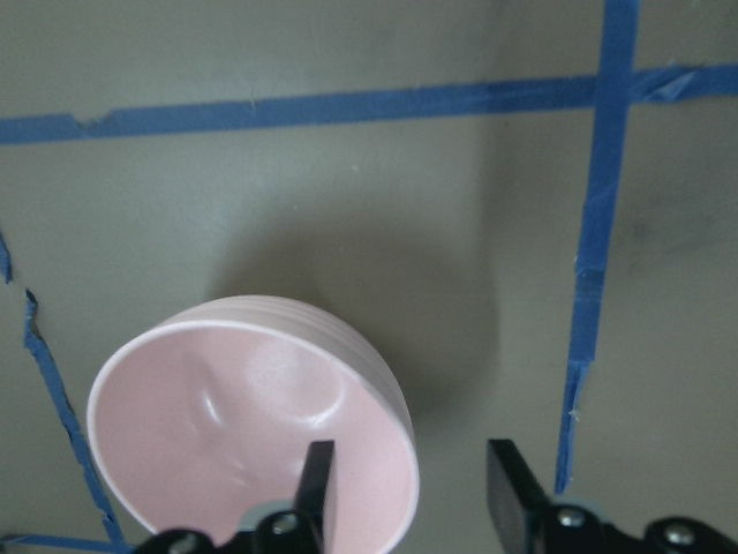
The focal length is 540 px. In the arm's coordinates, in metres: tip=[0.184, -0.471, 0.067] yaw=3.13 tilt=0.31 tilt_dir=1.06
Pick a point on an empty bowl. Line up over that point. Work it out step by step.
Empty bowl: pixel (220, 427)
Where the gripper would land: (413, 451)
Error right in the image ≈ -0.093 m
Error up in the image ≈ -0.037 m, ignoring height (the point only appears above the landing spot because of the viewpoint)
Image right, in the arm's axes = (cos(yaw), sin(yaw)) = (cos(3.13), sin(3.13)) = (-1.000, 0.012)
Image up, in the arm's axes = (-sin(yaw), cos(yaw)) = (-0.012, -1.000)
Move = error right × image right + error up × image up = -0.093 × (-1.000, 0.012) + (-0.037) × (-0.012, -1.000) = (0.093, 0.036) m
New position = tip + move = (0.184, -0.471) + (0.093, 0.036) = (0.277, -0.435) m
Distance to move = √(0.093² + 0.036²) = 0.100 m
Already lined up (within 0.02 m)? 0.100 ≥ 0.02, so no
